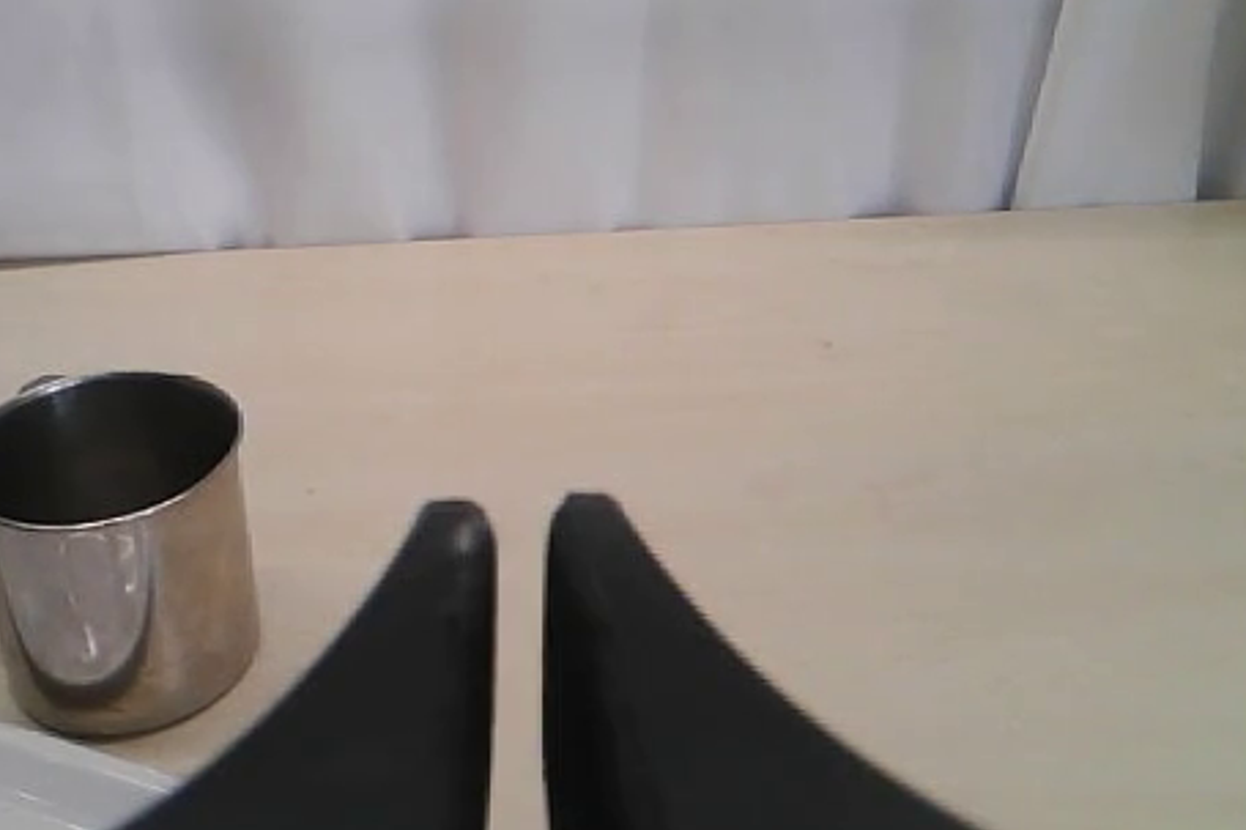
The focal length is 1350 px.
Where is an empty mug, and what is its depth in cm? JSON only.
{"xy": [113, 557], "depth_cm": 37.2}
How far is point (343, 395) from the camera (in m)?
0.582
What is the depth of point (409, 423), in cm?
56.1
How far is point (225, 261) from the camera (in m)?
0.709
